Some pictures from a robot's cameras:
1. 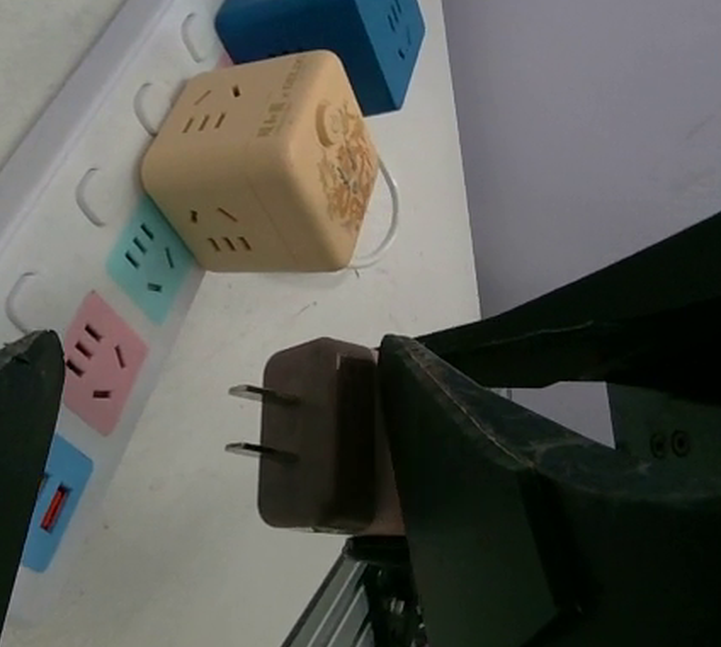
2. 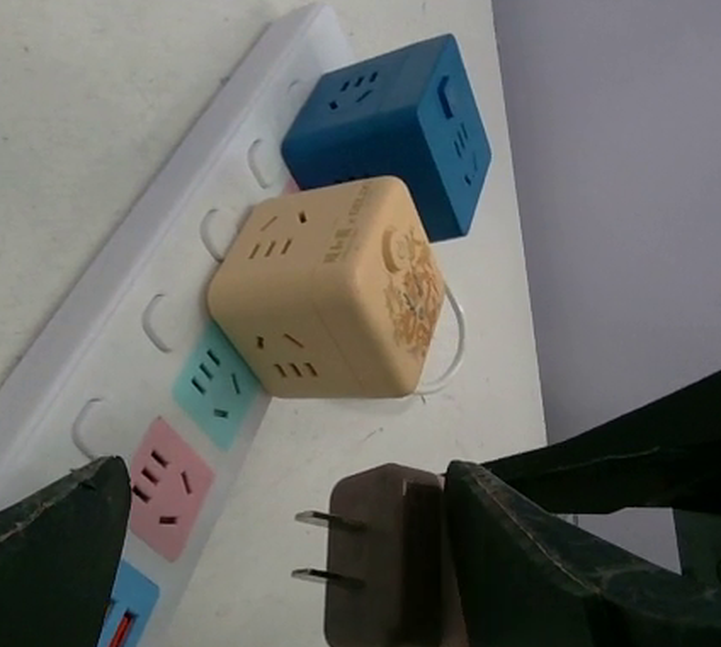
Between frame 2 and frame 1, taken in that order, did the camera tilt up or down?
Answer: Down.
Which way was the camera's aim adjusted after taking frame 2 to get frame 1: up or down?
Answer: Down.
